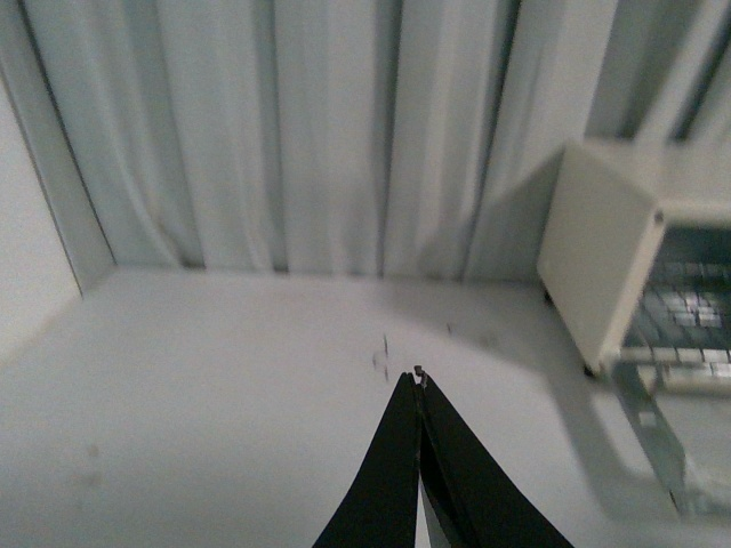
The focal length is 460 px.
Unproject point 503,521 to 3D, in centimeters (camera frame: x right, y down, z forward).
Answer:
(1.9, 3.2, 6.1)

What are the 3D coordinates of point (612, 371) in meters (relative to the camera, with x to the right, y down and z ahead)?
(0.232, 0.085, 0.424)

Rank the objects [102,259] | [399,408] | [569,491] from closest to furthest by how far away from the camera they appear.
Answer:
1. [399,408]
2. [569,491]
3. [102,259]

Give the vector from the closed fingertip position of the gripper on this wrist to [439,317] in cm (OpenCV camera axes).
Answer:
(8.1, 2.4, 45.5)

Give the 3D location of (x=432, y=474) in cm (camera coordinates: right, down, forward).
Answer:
(1.1, 3.3, 7.7)

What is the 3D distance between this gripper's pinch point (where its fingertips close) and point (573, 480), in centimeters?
34.5

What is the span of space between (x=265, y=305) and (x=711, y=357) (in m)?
0.473

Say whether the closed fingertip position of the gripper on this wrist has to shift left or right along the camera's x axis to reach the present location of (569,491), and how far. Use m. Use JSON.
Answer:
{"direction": "right", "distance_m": 0.155}

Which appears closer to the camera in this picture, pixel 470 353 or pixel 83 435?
pixel 83 435

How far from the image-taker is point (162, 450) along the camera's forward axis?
38.4 cm

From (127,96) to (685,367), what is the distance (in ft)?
2.135

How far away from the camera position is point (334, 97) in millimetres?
498

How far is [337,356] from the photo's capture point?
0.493 meters

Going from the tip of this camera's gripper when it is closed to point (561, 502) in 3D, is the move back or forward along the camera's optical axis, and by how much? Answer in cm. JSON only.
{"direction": "forward", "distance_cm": 25.1}

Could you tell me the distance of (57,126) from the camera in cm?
53.1

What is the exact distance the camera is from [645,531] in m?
0.332

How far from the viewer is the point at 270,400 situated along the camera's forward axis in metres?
0.437

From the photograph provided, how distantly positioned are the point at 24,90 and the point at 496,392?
1.932 ft

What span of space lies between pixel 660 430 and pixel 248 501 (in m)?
0.322

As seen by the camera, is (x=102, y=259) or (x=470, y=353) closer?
(x=470, y=353)

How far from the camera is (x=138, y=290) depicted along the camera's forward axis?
57.6 cm

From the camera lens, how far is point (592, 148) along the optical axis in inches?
18.90

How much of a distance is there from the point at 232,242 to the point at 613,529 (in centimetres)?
50.9

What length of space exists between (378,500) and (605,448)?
16.18 inches

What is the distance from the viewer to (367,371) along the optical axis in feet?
1.562

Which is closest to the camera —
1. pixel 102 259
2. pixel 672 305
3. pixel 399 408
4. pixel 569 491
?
pixel 399 408

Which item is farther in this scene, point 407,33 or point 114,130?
point 114,130
